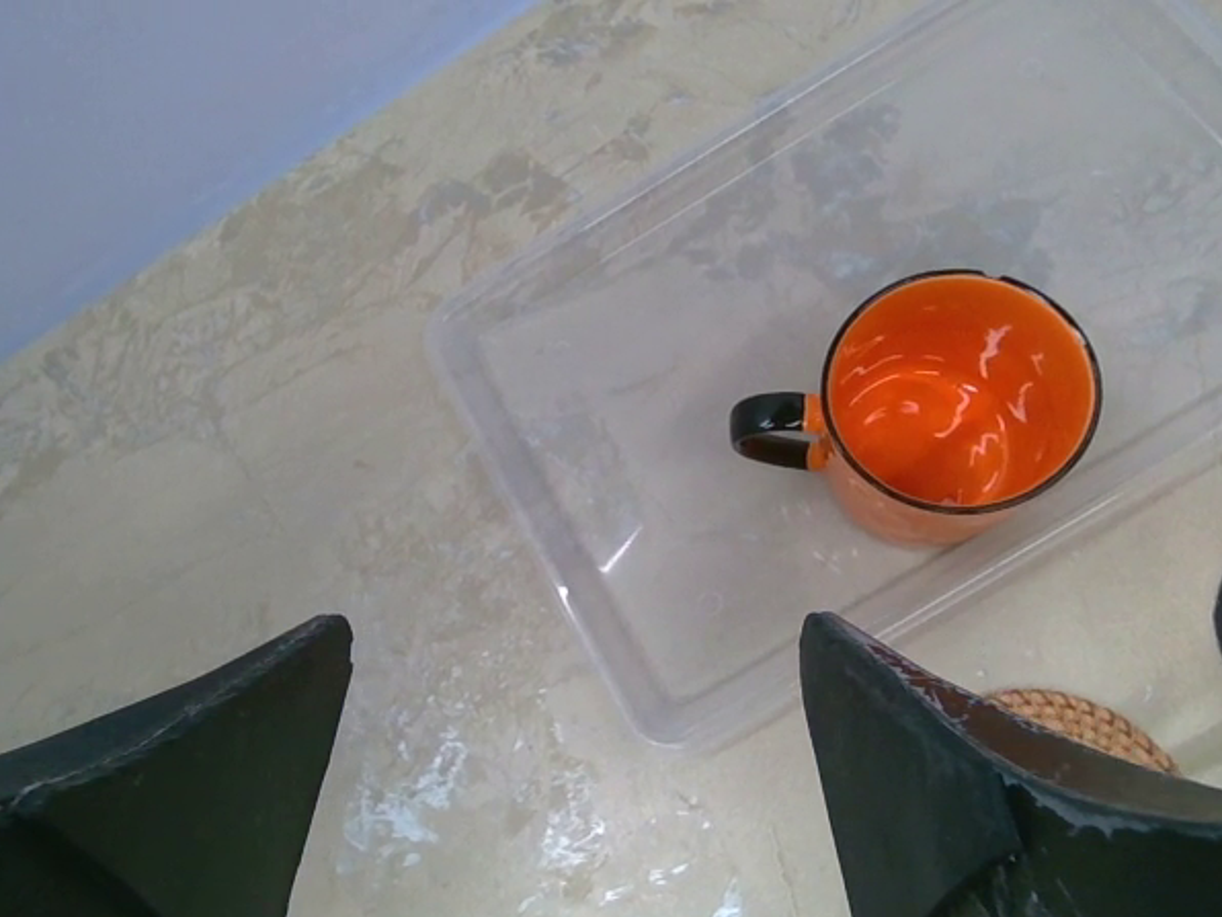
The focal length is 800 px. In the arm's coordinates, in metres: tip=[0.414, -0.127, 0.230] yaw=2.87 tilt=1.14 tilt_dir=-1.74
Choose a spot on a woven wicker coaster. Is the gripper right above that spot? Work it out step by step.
Woven wicker coaster: pixel (1087, 723)
Spot straight below the gripper: (695, 697)
Offset right in the image ≈ 0.153 m
Offset up in the image ≈ -0.012 m
Image right, in the arm's axes = (cos(yaw), sin(yaw)) = (cos(2.87), sin(2.87)) = (-0.963, 0.268)
Image up, in the arm's axes = (-sin(yaw), cos(yaw)) = (-0.268, -0.963)
Move = offset right * image right + offset up * image up = 0.153 * (-0.963, 0.268) + (-0.012) * (-0.268, -0.963) = (-0.144, 0.053) m
Target = tip + move = (0.414, -0.127) + (-0.144, 0.053) = (0.270, -0.074) m
Length of the move = sqrt((-0.144)^2 + 0.053^2) = 0.153 m
Lined up (within 0.02 m)? 0.153 >= 0.02, so no
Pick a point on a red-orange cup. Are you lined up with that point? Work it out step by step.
Red-orange cup: pixel (960, 401)
Spot straight below the gripper: (695, 697)
Offset right in the image ≈ 0.117 m
Offset up in the image ≈ 0.118 m
Image right, in the arm's axes = (cos(yaw), sin(yaw)) = (cos(2.87), sin(2.87)) = (-0.963, 0.268)
Image up, in the arm's axes = (-sin(yaw), cos(yaw)) = (-0.268, -0.963)
Move = offset right * image right + offset up * image up = 0.117 * (-0.963, 0.268) + 0.118 * (-0.268, -0.963) = (-0.144, -0.082) m
Target = tip + move = (0.414, -0.127) + (-0.144, -0.082) = (0.270, -0.209) m
Length of the move = sqrt((-0.144)^2 + (-0.082)^2) = 0.166 m
Lined up (within 0.02 m)? 0.166 >= 0.02, so no
